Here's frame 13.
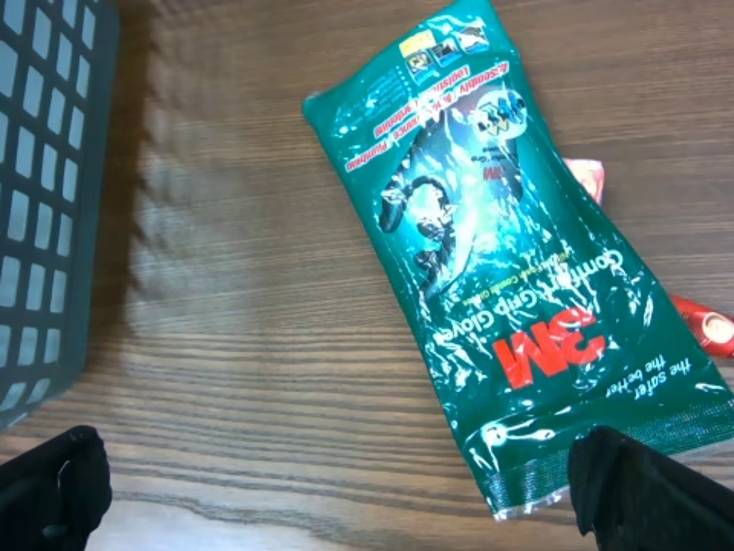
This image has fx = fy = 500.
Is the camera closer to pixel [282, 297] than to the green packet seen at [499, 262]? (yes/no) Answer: no
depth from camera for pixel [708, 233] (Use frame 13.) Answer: 32.0 cm
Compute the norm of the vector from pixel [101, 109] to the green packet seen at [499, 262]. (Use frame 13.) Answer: 29.8 cm
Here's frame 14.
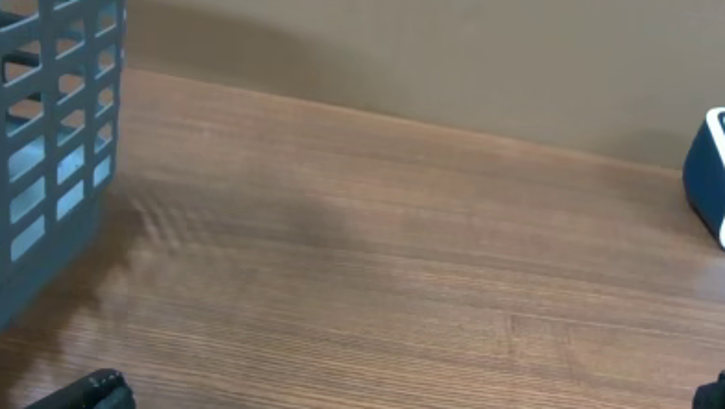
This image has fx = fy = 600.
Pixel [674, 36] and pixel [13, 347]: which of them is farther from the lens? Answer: pixel [674, 36]
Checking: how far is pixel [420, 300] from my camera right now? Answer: 38.3 cm
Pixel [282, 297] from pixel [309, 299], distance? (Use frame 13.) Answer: 1.9 cm
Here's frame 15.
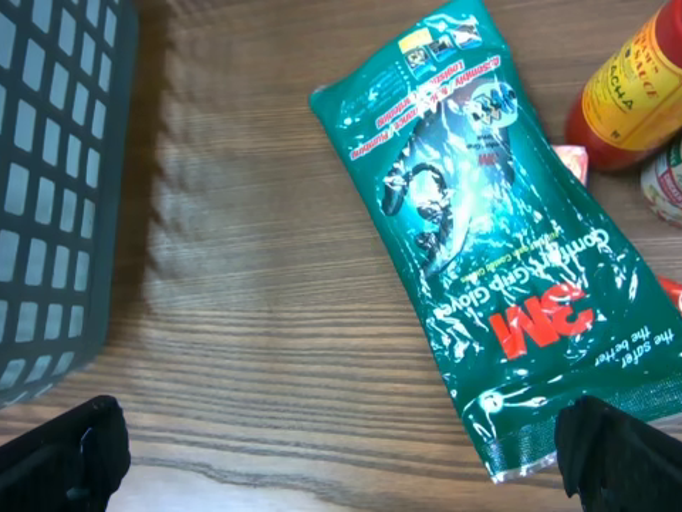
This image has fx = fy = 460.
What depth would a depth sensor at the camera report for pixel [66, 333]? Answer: 29.5 cm
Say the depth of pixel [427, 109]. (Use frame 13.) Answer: 31.0 cm
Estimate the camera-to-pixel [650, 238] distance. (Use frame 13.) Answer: 32.3 cm
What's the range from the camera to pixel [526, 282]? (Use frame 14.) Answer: 41.3 cm
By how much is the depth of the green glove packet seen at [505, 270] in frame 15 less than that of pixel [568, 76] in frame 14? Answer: 30.0 cm
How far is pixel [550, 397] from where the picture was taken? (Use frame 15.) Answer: 26.9 cm
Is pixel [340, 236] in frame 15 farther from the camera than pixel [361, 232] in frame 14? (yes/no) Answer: no
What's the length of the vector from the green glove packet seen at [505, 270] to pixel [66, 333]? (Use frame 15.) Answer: 28.0 cm
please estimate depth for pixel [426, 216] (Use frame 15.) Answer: 30.6 cm
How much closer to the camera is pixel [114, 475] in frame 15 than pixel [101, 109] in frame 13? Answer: 25.9 cm
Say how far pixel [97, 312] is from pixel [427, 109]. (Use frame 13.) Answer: 27.0 cm
